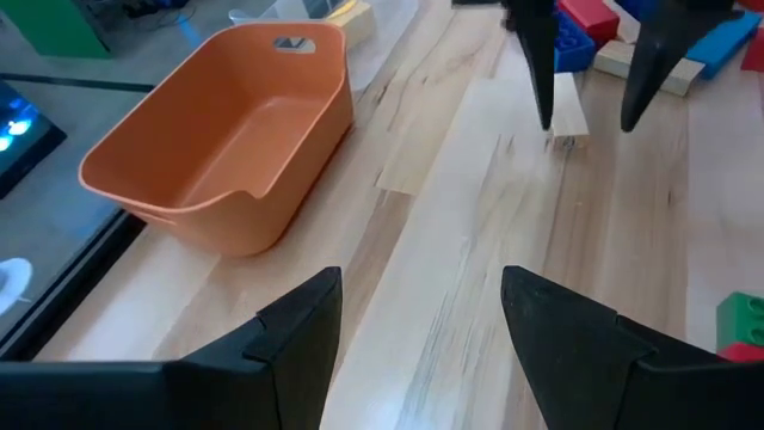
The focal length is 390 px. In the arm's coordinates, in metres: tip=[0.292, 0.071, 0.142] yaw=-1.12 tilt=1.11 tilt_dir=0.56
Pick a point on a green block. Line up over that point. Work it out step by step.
Green block: at (741, 308)
Going straight down, the gripper lands at: (455, 419)
Offset right in the picture ≈ 0.148 m
Offset up in the picture ≈ 0.036 m
Picture right, in the arm's axes = (cos(yaw), sin(yaw)) = (cos(-1.12), sin(-1.12)) = (0.436, -0.900)
Picture up, in the arm's axes = (-sin(yaw), cos(yaw)) = (0.900, 0.436)
Move = offset right × picture right + offset up × picture up = 0.148 × (0.436, -0.900) + 0.036 × (0.900, 0.436) = (0.097, -0.118) m
Target = tip + move = (0.292, 0.071) + (0.097, -0.118) = (0.389, -0.047) m
Length of the move = √(0.097² + (-0.118)²) = 0.153 m
Already lined up (within 0.02 m)? 0.153 ≥ 0.02, so no
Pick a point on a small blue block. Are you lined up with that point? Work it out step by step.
Small blue block: at (574, 43)
Going straight down, the gripper lands at: (455, 419)
Offset right in the picture ≈ 0.141 m
Offset up in the picture ≈ 0.282 m
Picture right, in the arm's axes = (cos(yaw), sin(yaw)) = (cos(-1.12), sin(-1.12)) = (0.436, -0.900)
Picture up, in the arm's axes = (-sin(yaw), cos(yaw)) = (0.900, 0.436)
Move = offset right × picture right + offset up × picture up = 0.141 × (0.436, -0.900) + 0.282 × (0.900, 0.436) = (0.315, -0.004) m
Target = tip + move = (0.292, 0.071) + (0.315, -0.004) = (0.607, 0.067) m
Length of the move = √(0.315² + (-0.004)²) = 0.315 m
Lined up (within 0.02 m)? 0.315 ≥ 0.02, so no
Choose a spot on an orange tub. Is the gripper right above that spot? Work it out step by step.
Orange tub: at (210, 159)
Going straight down, the gripper lands at: (455, 419)
Offset right in the picture ≈ -0.202 m
Offset up in the picture ≈ 0.229 m
Picture right, in the arm's axes = (cos(yaw), sin(yaw)) = (cos(-1.12), sin(-1.12)) = (0.436, -0.900)
Picture up, in the arm's axes = (-sin(yaw), cos(yaw)) = (0.900, 0.436)
Move = offset right × picture right + offset up × picture up = -0.202 × (0.436, -0.900) + 0.229 × (0.900, 0.436) = (0.118, 0.282) m
Target = tip + move = (0.292, 0.071) + (0.118, 0.282) = (0.410, 0.353) m
Length of the move = √(0.118² + 0.282²) = 0.306 m
Lined up (within 0.02 m)? 0.306 ≥ 0.02, so no
